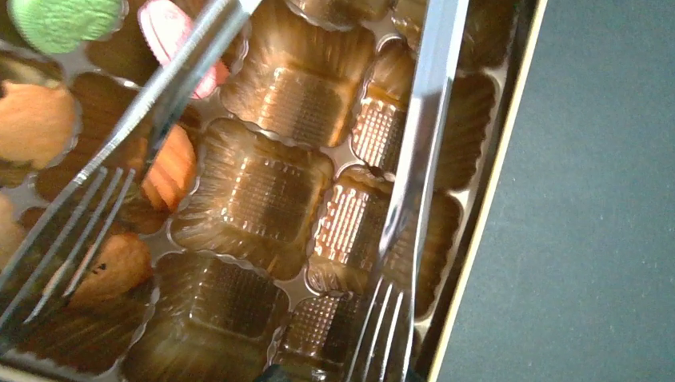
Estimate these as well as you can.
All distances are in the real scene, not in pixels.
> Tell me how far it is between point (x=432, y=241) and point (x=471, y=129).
They're about 4 centimeters apart.
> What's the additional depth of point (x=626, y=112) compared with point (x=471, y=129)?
Close to 5 centimeters.
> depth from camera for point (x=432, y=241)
It's roughly 12 centimeters from the lens.
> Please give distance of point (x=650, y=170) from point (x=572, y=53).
Approximately 7 centimeters.
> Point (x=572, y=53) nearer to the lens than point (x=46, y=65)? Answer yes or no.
No.
